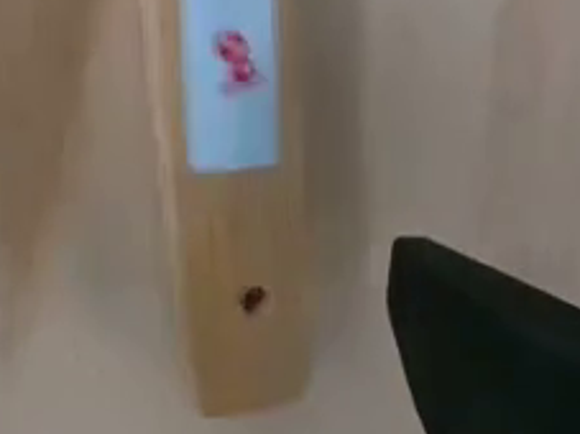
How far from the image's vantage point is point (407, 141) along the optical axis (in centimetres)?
13.0

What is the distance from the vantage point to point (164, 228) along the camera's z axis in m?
0.120

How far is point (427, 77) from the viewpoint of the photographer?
12.8 centimetres

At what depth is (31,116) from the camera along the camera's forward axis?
0.368 ft

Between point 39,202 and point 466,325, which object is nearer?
point 466,325

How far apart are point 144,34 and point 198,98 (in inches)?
0.47

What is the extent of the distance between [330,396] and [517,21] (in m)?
0.065

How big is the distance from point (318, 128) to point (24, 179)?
0.044 m

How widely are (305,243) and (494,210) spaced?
1.36 inches

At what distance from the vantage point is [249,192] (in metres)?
0.116

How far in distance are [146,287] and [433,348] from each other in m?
0.045

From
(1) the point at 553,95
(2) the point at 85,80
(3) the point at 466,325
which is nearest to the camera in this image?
(3) the point at 466,325

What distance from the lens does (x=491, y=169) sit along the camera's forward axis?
0.445ft

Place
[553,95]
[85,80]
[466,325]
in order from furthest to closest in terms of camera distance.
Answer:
[553,95], [85,80], [466,325]

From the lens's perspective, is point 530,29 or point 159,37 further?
point 530,29

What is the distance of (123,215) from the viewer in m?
0.121

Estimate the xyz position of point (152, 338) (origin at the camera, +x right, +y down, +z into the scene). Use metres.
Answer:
(-0.021, 0.019, 0.128)

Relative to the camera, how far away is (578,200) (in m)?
0.142

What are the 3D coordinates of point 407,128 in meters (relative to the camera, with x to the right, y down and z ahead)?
(0.017, -0.013, 0.130)

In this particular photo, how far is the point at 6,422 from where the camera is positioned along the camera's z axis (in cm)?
12.5

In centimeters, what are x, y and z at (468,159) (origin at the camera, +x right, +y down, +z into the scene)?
(2.6, -0.9, 13.4)

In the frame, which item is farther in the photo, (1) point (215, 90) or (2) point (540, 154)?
(2) point (540, 154)

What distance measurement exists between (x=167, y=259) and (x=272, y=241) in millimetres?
16
